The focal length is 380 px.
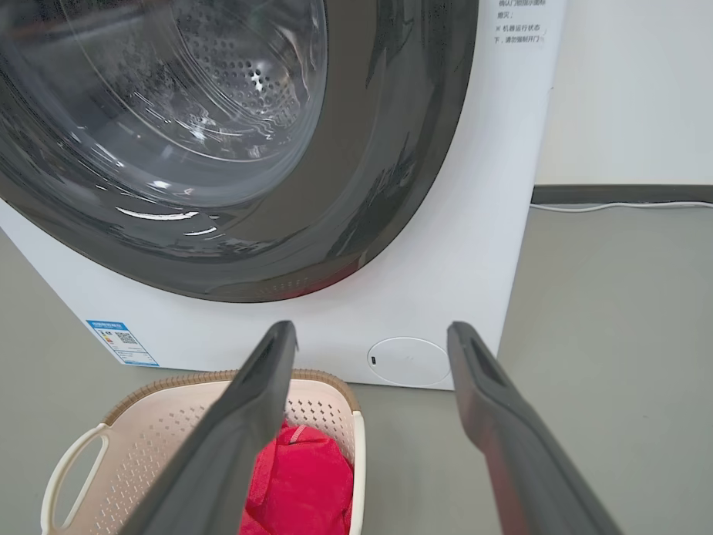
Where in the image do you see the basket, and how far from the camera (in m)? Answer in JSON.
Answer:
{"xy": [158, 444], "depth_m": 0.473}

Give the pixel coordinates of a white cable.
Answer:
(688, 203)

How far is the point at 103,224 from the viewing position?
0.408 metres

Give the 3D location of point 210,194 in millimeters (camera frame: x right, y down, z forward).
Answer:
(-147, -73, 391)

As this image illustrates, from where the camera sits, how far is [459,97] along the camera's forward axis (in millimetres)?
273

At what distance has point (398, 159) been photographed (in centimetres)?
31.0

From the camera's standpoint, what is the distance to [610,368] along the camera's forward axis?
1.906ft

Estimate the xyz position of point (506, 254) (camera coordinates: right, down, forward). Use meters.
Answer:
(0.160, -0.014, 0.408)

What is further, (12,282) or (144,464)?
(12,282)

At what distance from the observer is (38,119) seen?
37.6 cm

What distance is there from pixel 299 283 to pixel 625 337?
57.6 centimetres

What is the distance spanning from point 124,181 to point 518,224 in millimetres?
402

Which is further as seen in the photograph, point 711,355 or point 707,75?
point 707,75

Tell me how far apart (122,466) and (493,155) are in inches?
20.83

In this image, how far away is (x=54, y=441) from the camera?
58.4 centimetres

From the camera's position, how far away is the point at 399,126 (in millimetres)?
295

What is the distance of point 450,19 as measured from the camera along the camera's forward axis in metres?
0.244

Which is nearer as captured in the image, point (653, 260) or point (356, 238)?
point (356, 238)

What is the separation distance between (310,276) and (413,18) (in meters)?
0.238
